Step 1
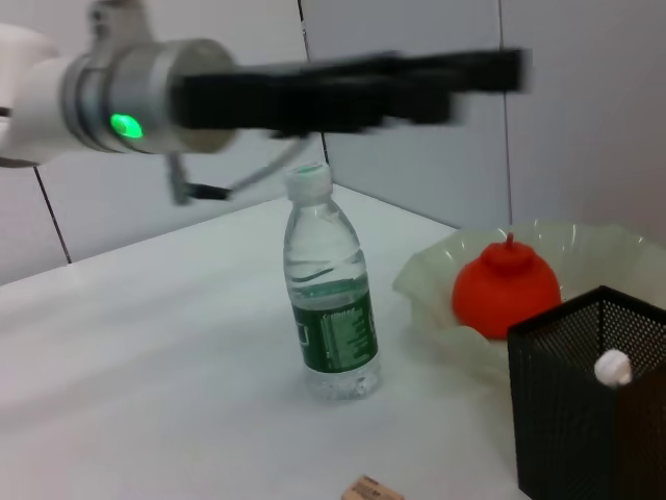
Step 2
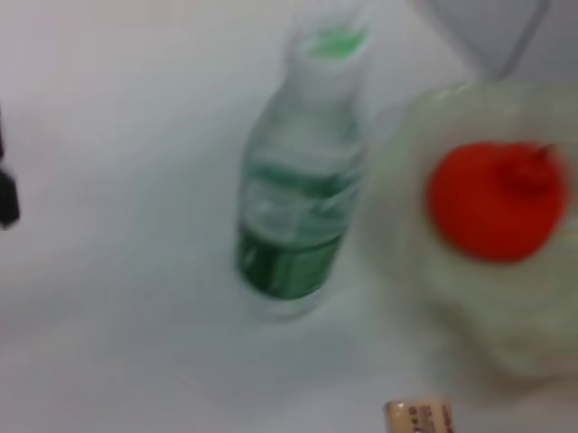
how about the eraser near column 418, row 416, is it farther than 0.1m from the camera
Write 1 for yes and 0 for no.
1

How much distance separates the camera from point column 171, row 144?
~0.399m

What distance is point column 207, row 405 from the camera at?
~0.298m

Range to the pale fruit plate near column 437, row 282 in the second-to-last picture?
~0.560m

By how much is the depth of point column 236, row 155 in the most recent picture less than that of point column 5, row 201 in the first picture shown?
0.404m

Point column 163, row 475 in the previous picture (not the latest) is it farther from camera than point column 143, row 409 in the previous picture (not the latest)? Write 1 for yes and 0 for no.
0

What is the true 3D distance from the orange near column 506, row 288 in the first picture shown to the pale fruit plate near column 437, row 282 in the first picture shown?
~0.072m

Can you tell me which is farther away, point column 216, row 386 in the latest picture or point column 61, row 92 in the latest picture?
point column 61, row 92 in the latest picture

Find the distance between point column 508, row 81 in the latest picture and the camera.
~0.396m

